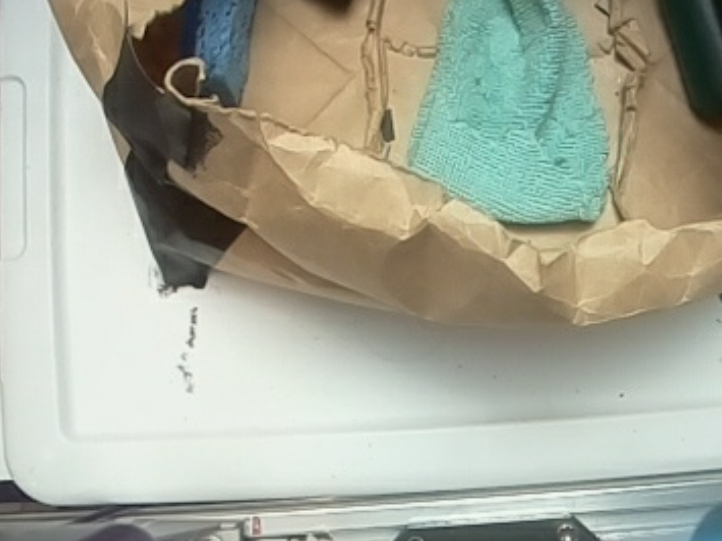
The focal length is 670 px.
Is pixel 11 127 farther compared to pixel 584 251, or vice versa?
pixel 11 127

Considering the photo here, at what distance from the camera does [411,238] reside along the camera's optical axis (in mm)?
173

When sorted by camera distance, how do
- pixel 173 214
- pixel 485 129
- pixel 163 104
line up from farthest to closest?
pixel 485 129, pixel 173 214, pixel 163 104

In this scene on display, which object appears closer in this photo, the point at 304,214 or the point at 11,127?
the point at 304,214

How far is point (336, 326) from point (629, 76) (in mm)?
165

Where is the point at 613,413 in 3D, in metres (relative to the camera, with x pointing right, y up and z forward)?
(0.104, -0.059, 0.266)

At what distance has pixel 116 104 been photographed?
7.36 inches

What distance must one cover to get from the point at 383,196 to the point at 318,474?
0.15 metres

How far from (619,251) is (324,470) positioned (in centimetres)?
16.0

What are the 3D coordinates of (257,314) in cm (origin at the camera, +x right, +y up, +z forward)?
(-4.4, -1.8, 28.7)

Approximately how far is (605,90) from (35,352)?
0.884 ft

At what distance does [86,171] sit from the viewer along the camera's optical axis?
0.30m

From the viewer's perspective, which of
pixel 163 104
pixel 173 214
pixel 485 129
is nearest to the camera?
pixel 163 104

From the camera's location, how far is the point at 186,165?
0.608ft

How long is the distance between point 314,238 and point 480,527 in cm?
14.5

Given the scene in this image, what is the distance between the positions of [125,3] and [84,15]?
1.9 cm

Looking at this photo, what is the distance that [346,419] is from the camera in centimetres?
27.7

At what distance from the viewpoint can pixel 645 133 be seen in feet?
0.92

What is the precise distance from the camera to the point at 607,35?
0.29 meters

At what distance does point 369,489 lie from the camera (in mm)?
272

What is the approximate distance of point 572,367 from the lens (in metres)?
0.27

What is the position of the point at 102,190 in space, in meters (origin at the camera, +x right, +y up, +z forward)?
(-0.113, 0.035, 0.301)

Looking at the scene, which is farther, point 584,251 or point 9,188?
point 9,188
